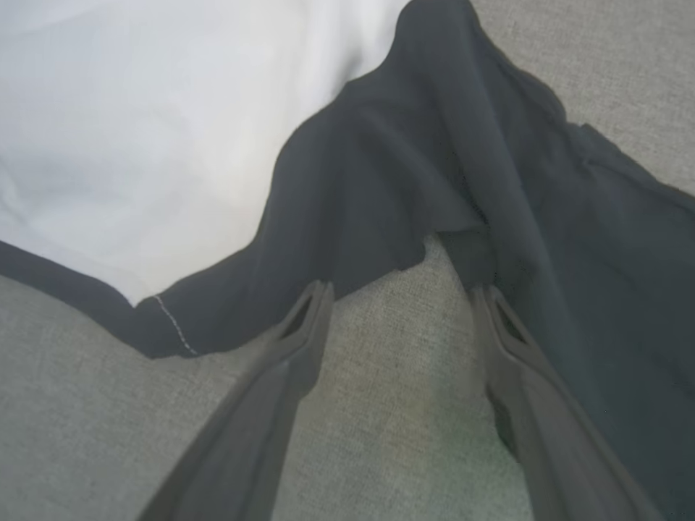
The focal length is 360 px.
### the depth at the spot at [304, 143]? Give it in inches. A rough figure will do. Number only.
6

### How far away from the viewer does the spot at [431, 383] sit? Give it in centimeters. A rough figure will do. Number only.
14

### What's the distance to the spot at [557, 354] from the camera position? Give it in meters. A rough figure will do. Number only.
0.12

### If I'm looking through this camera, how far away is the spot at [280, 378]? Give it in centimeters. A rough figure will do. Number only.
8

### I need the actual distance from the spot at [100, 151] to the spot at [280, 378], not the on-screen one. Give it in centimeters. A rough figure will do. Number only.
15

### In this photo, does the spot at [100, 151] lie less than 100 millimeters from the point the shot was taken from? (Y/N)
N

